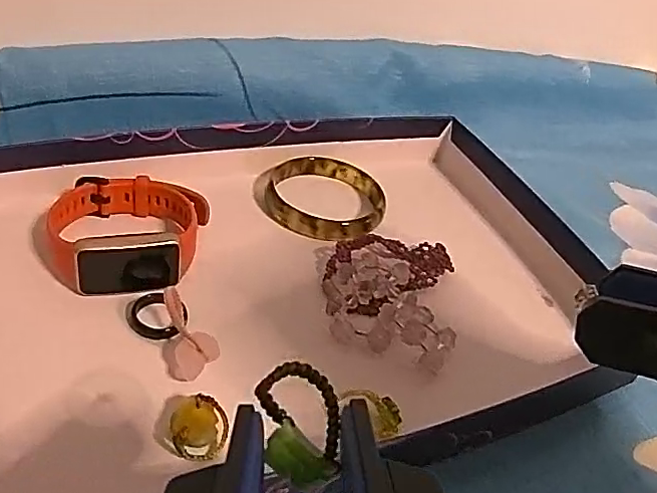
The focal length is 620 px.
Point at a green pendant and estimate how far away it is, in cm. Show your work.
Position in the image: (294, 457)
Endpoints: (270, 435), (318, 482)
Size in the image = √((318 - 270)² + (482 - 435)²) = 67 px
True size ≈ 1.4 cm
Distance from the camera = focal length · true size / size in the image = 620 · 1.4 / 67 = 13.0 cm
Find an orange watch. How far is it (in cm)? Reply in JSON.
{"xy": [127, 262], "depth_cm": 23.5}
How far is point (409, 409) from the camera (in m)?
0.225
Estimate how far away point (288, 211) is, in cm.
29.1
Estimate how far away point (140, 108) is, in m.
0.342
